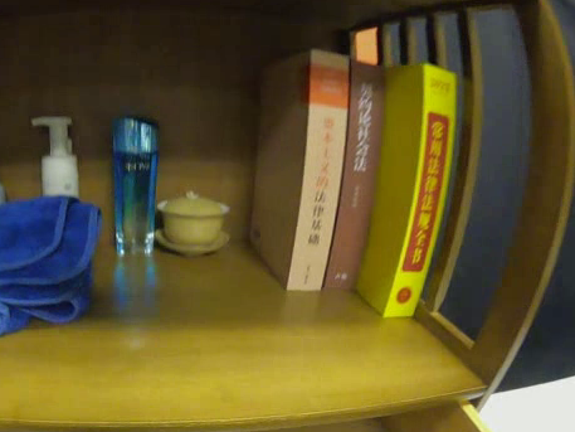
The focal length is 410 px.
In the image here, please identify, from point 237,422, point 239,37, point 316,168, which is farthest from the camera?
point 239,37

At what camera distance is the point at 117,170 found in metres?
0.448

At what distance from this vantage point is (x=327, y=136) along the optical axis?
0.395m

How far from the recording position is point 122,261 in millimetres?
439

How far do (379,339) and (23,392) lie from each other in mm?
287

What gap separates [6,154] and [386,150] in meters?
0.446

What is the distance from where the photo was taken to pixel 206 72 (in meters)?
0.505

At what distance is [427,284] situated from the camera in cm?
39.2

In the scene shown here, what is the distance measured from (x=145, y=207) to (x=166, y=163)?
83 millimetres

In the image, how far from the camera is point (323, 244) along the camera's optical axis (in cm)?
42.1

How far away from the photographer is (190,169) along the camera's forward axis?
1.736ft

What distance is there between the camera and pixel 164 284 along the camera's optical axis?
0.391m

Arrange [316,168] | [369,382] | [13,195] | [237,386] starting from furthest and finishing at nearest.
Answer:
1. [13,195]
2. [316,168]
3. [369,382]
4. [237,386]

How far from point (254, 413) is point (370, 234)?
0.261m

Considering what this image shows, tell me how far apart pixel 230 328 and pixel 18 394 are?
0.178m

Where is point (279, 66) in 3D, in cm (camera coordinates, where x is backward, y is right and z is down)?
(-45.1, 0.5, -19.9)

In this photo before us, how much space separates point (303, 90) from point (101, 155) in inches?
10.61

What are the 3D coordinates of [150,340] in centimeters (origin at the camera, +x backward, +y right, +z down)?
(-28.0, -10.0, 10.5)

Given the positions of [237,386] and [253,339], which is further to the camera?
[253,339]

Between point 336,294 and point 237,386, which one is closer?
point 237,386

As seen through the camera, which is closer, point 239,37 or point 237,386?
point 237,386

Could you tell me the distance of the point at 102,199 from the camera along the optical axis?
0.494 metres

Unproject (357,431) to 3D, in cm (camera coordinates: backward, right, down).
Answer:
(-36.2, 8.7, 23.6)
